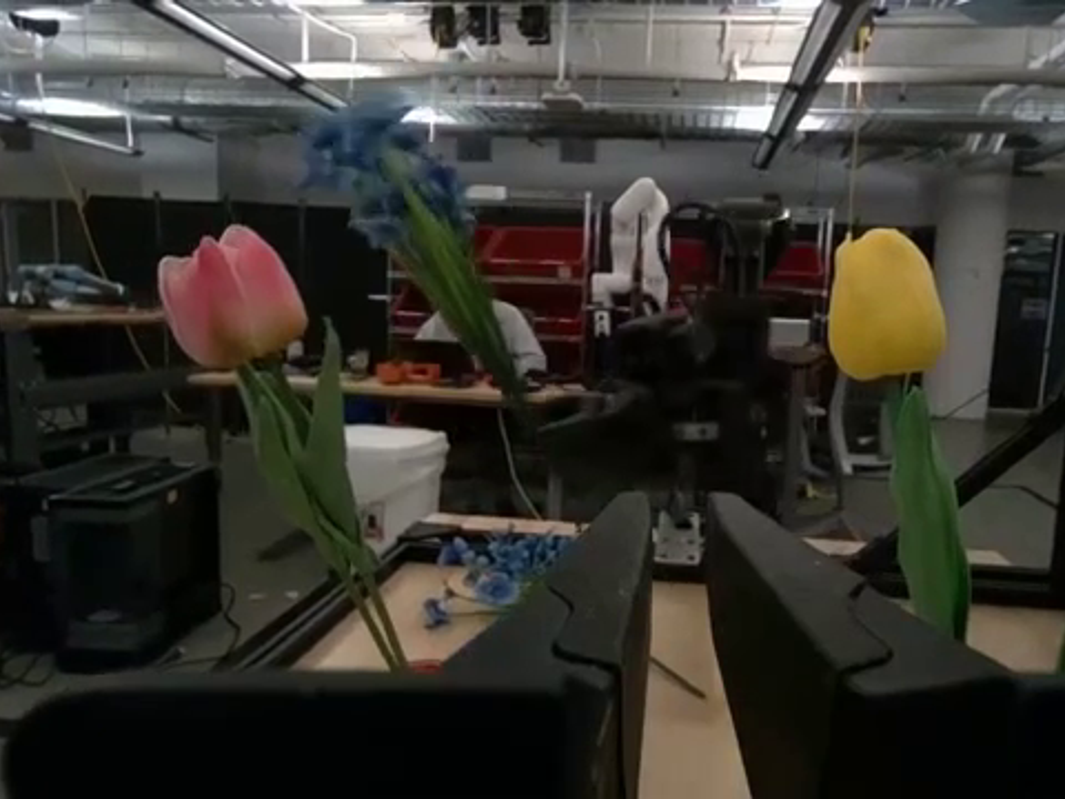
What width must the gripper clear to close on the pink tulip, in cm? around 5.0 cm
